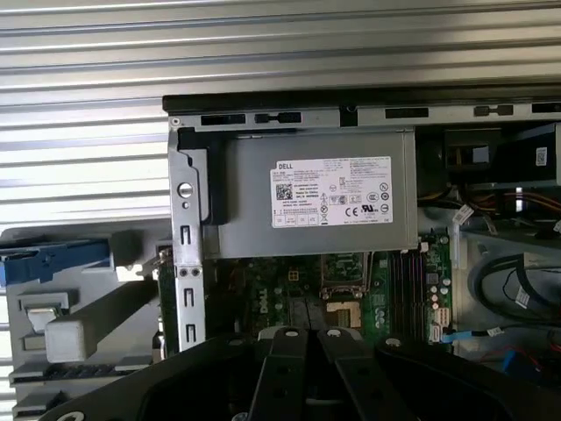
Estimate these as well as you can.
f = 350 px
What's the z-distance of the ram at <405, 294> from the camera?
367 millimeters
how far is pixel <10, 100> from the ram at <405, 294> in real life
473 millimeters
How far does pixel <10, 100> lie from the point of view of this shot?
371 millimeters
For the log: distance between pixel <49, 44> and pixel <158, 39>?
117 millimeters
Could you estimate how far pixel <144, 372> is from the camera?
94 millimeters
